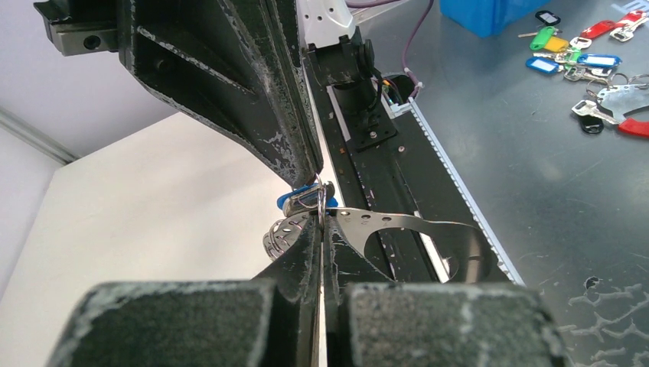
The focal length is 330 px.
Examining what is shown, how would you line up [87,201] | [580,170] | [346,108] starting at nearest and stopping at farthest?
[580,170], [346,108], [87,201]

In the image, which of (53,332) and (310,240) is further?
(53,332)

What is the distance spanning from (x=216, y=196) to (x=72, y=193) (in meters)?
0.431

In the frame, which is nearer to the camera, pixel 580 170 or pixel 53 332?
pixel 580 170

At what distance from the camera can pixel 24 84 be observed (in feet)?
2.388

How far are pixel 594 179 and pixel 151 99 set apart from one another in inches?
35.27

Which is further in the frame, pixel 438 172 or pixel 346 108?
pixel 346 108

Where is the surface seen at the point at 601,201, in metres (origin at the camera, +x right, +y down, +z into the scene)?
(0.309, 0.019, 0.366)

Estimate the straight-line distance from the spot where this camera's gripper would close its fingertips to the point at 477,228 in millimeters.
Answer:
296

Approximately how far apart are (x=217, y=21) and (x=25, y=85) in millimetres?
906

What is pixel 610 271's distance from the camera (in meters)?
0.328

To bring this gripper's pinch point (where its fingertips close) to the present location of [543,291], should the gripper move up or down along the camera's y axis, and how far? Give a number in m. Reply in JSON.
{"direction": "down", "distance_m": 0.093}

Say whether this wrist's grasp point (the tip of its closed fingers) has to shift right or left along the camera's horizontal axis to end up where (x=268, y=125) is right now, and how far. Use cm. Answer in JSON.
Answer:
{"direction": "left", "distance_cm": 2.0}

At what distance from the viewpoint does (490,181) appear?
0.423 meters

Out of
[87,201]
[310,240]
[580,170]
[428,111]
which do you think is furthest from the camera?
[87,201]

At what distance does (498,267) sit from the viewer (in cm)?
36.6

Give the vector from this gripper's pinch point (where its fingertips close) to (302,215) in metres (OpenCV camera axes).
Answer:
(-0.009, -0.003, 0.001)

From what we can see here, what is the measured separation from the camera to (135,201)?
2.177 ft

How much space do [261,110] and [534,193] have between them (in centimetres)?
39.3

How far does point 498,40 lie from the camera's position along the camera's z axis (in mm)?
554

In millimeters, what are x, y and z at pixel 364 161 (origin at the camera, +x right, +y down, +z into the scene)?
(60, -36, 512)

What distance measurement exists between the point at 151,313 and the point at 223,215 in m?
0.552

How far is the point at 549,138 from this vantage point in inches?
16.90

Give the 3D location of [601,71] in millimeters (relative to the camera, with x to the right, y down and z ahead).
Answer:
(381, -157, 450)

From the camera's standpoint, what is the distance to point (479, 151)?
1.487ft

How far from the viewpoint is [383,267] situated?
41.8 cm

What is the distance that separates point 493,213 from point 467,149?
10.6 centimetres
